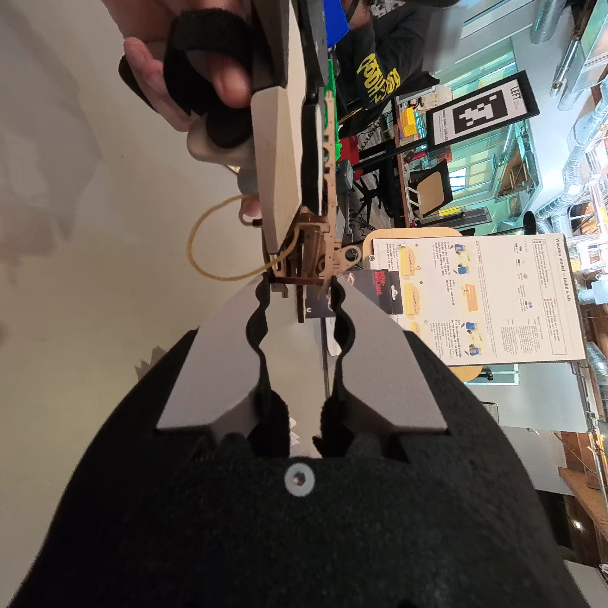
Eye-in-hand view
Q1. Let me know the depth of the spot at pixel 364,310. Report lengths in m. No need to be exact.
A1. approx. 0.10 m

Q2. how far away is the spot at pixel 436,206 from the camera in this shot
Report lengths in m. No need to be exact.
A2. approx. 2.27 m

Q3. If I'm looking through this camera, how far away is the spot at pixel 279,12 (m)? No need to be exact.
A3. approx. 0.10 m

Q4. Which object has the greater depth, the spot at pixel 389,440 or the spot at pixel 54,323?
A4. the spot at pixel 54,323

